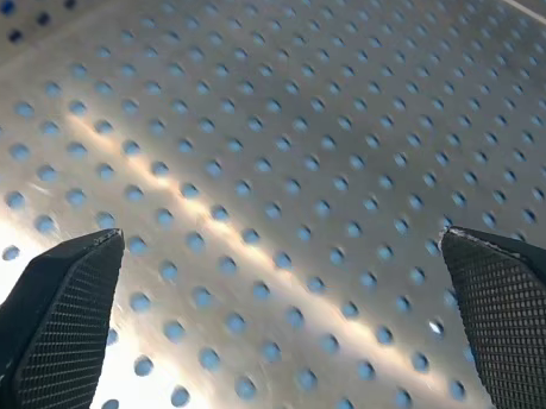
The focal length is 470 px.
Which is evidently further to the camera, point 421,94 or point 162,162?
point 421,94

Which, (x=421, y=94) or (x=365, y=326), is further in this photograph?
(x=421, y=94)

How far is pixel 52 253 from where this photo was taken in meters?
0.08

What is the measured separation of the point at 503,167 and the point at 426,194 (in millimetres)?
52

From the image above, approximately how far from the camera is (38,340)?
6.1cm

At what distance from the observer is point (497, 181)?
0.789 feet

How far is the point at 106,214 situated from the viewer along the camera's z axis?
0.580 ft

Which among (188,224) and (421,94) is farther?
(421,94)

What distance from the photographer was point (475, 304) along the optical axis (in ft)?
0.31

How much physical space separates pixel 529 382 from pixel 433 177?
16.3cm

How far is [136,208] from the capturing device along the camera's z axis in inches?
7.14

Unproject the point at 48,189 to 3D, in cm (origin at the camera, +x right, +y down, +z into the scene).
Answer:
(-8.8, -0.6, 17.5)

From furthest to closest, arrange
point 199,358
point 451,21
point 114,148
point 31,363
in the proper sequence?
point 451,21
point 114,148
point 199,358
point 31,363

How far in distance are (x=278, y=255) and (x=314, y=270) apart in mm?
16

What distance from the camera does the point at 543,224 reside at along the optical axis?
235 millimetres

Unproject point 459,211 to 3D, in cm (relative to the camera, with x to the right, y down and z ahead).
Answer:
(8.6, 0.3, 22.5)

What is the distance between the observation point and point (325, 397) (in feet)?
0.55

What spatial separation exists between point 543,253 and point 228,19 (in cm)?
20.7

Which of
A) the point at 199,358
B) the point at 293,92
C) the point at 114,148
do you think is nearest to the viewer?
the point at 199,358

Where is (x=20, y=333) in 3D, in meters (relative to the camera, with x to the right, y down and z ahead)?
(-0.034, 0.017, 0.060)

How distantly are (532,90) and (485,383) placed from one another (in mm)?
242

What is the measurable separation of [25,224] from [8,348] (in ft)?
0.40

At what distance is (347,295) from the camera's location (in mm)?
190
